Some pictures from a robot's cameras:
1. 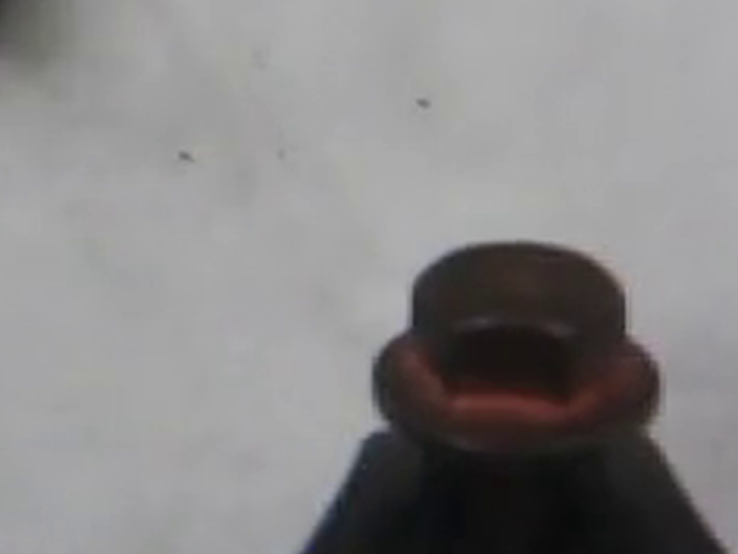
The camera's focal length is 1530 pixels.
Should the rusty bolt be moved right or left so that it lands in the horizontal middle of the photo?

left

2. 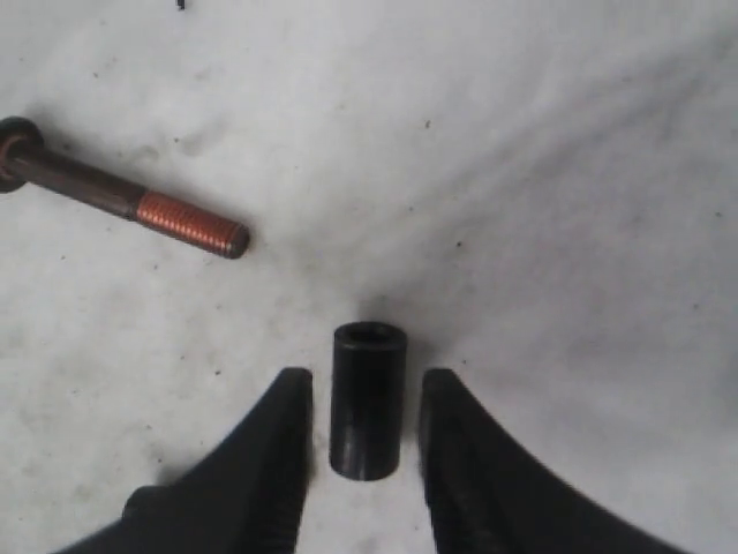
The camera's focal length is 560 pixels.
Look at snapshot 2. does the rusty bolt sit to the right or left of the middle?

left

